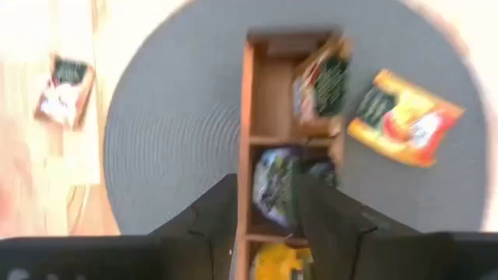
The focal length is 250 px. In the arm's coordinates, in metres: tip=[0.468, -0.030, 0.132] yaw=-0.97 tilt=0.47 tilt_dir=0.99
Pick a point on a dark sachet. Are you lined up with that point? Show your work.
Dark sachet: pixel (278, 187)
Where the gripper would land: (281, 174)
Gap right in the picture ≈ -0.003 m
Gap up in the picture ≈ -0.009 m
Picture right, in the arm's axes = (cos(yaw), sin(yaw)) = (cos(-0.97), sin(-0.97)) = (0.565, -0.825)
Picture up, in the arm's axes = (-sin(yaw), cos(yaw)) = (0.825, 0.565)
Move = gap right × picture right + gap up × picture up = -0.003 × (0.565, -0.825) + (-0.009) × (0.825, 0.565) = (-0.009, -0.003) m
Goal = tip + move = (0.468, -0.030) + (-0.009, -0.003) = (0.459, -0.033) m
Distance to move = √((-0.009)² + (-0.003)²) = 0.009 m
Lined up (within 0.02 m)? 0.009 < 0.02, so yes
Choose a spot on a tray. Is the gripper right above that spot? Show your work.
Tray: pixel (244, 155)
Where the gripper would land: (281, 174)
Gap right in the picture ≈ -0.030 m
Gap up in the picture ≈ 0.015 m
Picture right, in the arm's axes = (cos(yaw), sin(yaw)) = (cos(-0.97), sin(-0.97)) = (0.565, -0.825)
Picture up, in the arm's axes = (-sin(yaw), cos(yaw)) = (0.825, 0.565)
Move = gap right × picture right + gap up × picture up = -0.030 × (0.565, -0.825) + 0.015 × (0.825, 0.565) = (-0.005, 0.033) m
Goal = tip + move = (0.468, -0.030) + (-0.005, 0.033) = (0.463, 0.003) m
Distance to move = √((-0.005)² + 0.033²) = 0.033 m
Lined up (within 0.02 m)? 0.033 ≥ 0.02, so no
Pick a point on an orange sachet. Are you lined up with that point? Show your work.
Orange sachet: pixel (403, 117)
Where the gripper would land: (281, 174)
Gap right in the picture ≈ 0.104 m
Gap up in the picture ≈ 0.050 m
Picture right, in the arm's axes = (cos(yaw), sin(yaw)) = (cos(-0.97), sin(-0.97)) = (0.565, -0.825)
Picture up, in the arm's axes = (-sin(yaw), cos(yaw)) = (0.825, 0.565)
Move = gap right × picture right + gap up × picture up = 0.104 × (0.565, -0.825) + 0.050 × (0.825, 0.565) = (0.100, -0.058) m
Goal = tip + move = (0.468, -0.030) + (0.100, -0.058) = (0.568, -0.088) m
Distance to move = √(0.100² + (-0.058)²) = 0.116 m
Lined up (within 0.02 m)? 0.116 ≥ 0.02, so no
